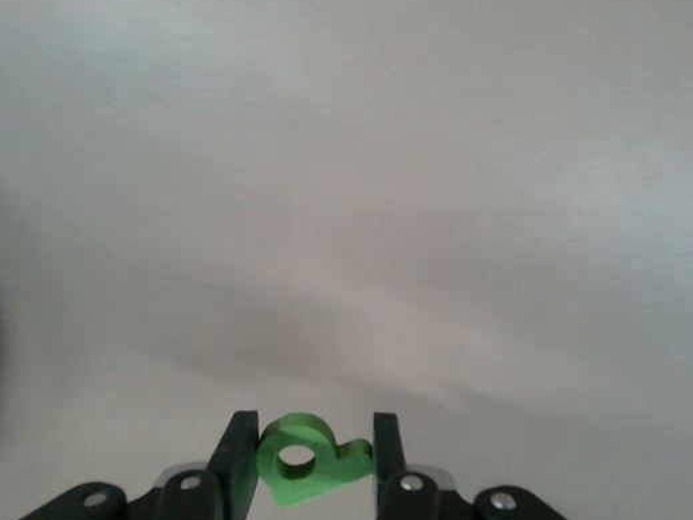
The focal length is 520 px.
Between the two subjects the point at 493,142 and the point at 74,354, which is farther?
the point at 74,354

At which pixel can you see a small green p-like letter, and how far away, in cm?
(291,467), 15.7 cm

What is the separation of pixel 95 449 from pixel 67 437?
0.014m

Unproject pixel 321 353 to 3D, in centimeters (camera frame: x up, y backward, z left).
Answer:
(-3.9, -21.5, 1.1)

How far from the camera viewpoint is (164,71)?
20.0 centimetres

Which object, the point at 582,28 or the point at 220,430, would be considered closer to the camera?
the point at 582,28

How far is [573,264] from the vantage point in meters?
0.199

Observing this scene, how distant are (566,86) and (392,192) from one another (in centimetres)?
7.4

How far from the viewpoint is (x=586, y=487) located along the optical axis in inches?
8.47

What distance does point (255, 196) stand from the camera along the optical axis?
0.206 m

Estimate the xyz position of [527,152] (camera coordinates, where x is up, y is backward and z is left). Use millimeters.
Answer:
(40, -194, -68)

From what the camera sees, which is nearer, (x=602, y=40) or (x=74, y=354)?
(x=602, y=40)

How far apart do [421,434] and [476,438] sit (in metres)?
0.023

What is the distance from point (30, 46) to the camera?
203 millimetres

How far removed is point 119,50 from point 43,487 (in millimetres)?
198

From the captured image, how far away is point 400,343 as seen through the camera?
0.211 m

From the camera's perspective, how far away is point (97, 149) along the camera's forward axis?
0.682 ft

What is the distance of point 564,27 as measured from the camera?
186mm
